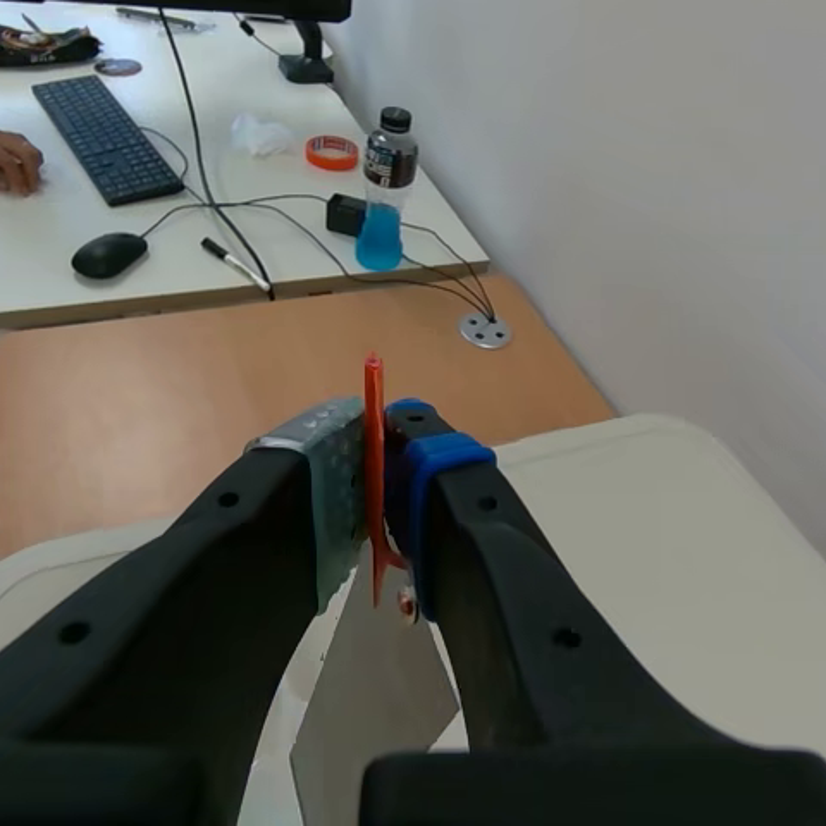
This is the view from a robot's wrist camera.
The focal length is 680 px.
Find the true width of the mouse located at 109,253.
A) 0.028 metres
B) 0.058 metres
B
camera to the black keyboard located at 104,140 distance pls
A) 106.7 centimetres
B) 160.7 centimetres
A
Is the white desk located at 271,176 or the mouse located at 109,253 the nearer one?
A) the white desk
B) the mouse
B
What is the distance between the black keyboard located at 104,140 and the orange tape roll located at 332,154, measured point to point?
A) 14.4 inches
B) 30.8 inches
A
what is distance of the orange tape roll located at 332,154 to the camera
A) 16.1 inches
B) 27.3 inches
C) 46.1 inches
C
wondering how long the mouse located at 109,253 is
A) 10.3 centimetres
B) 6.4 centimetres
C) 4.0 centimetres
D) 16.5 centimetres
A
